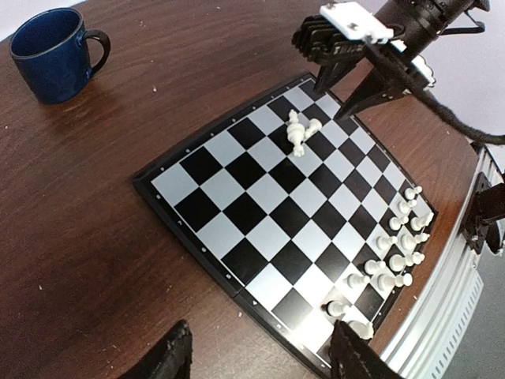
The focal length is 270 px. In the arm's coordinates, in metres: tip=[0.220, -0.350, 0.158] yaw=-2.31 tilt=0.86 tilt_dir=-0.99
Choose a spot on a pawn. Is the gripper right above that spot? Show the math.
Pawn: pixel (335, 308)
Going straight down, the gripper lands at: (216, 316)
Error right in the image ≈ 0.109 m
Error up in the image ≈ 0.007 m
Image right, in the arm's axes = (cos(yaw), sin(yaw)) = (cos(-2.31), sin(-2.31)) = (-0.674, -0.739)
Image up, in the arm's axes = (-sin(yaw), cos(yaw)) = (0.739, -0.674)
Move = error right × image right + error up × image up = 0.109 × (-0.674, -0.739) + 0.007 × (0.739, -0.674) = (-0.068, -0.085) m
New position = tip + move = (0.220, -0.350) + (-0.068, -0.085) = (0.152, -0.435) m
Length of the move = √((-0.068)² + (-0.085)²) = 0.109 m
Lined up (within 0.02 m)? 0.109 ≥ 0.02, so no
